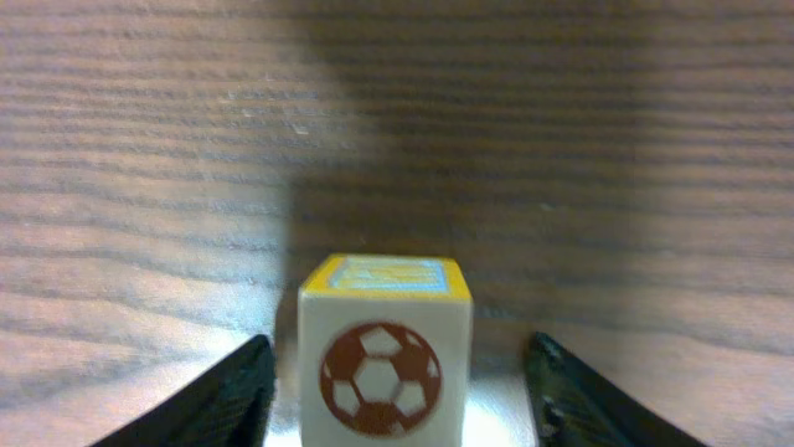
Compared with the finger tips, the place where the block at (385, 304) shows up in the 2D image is higher.
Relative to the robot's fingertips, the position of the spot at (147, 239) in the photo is higher.
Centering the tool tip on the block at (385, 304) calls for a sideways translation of 1 millimetre left.
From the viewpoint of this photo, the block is 68 millimetres away.
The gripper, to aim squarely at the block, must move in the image up.
